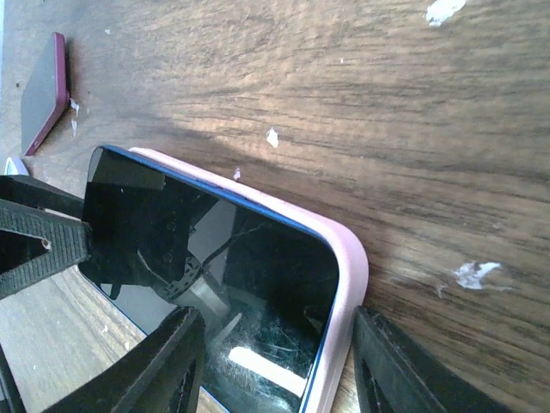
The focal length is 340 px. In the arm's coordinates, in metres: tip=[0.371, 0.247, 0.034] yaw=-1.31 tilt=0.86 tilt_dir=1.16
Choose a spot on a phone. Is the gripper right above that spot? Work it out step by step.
Phone: at (216, 259)
Where the gripper would land: (290, 323)
Gap right in the image: about -0.032 m
Gap up in the image: about 0.017 m
Image right, in the arm's axes = (cos(yaw), sin(yaw)) = (cos(-1.31), sin(-1.31)) = (0.258, -0.966)
Image up, in the arm's axes = (-sin(yaw), cos(yaw)) = (0.966, 0.258)
Move = gap right * image right + gap up * image up = -0.032 * (0.258, -0.966) + 0.017 * (0.966, 0.258) = (0.008, 0.035) m
New position = tip + move = (0.371, 0.247) + (0.008, 0.035) = (0.379, 0.282) m
Distance to move = sqrt(0.008^2 + 0.035^2) = 0.036 m
Lined up (within 0.02 m)? 0.036 >= 0.02, so no
